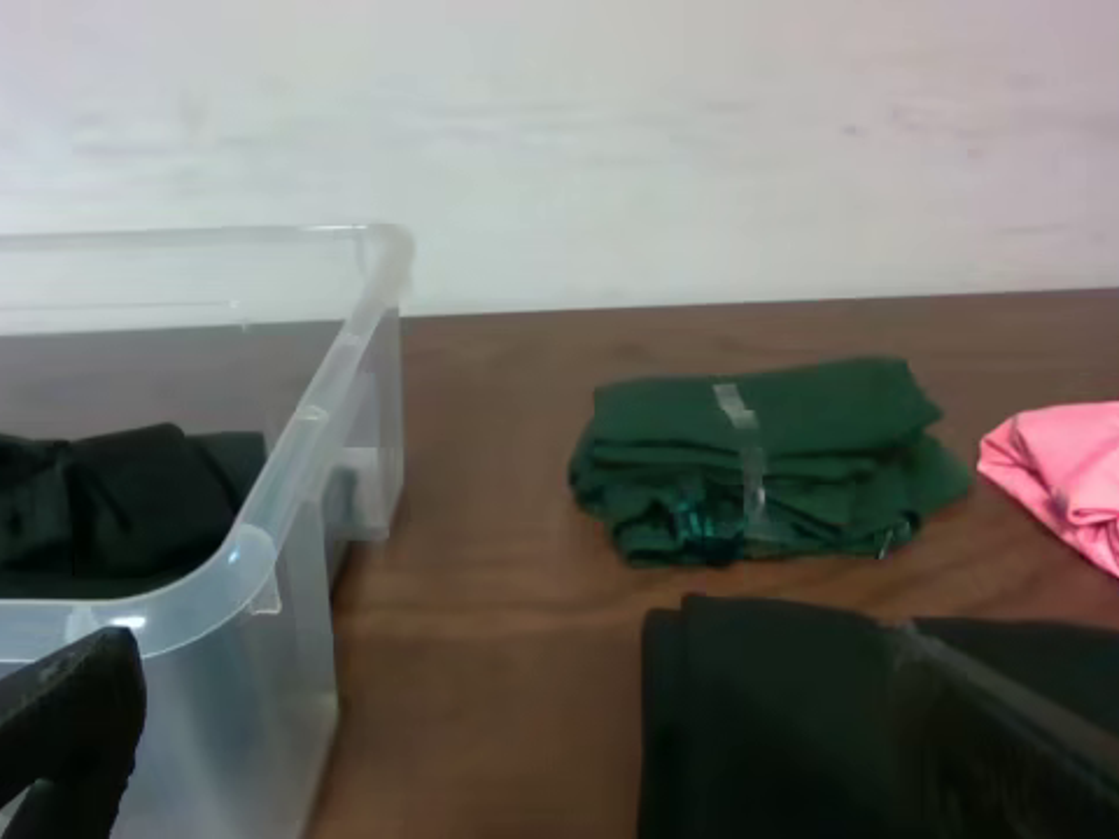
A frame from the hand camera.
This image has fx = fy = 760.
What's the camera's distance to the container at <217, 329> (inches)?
15.9
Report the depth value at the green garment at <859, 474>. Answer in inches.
13.7
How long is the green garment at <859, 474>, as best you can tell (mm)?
194
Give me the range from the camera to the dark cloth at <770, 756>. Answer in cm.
24.3
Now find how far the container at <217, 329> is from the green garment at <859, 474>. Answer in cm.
33.1
